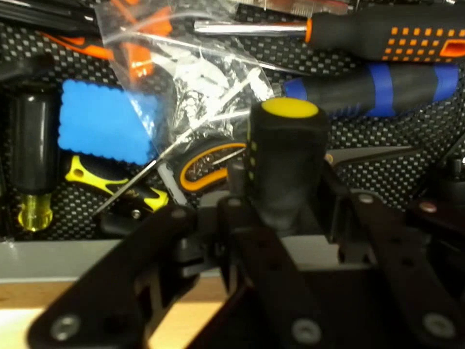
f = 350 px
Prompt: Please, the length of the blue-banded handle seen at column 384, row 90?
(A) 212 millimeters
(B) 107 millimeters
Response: B

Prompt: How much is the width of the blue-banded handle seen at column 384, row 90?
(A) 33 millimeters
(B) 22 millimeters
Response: A

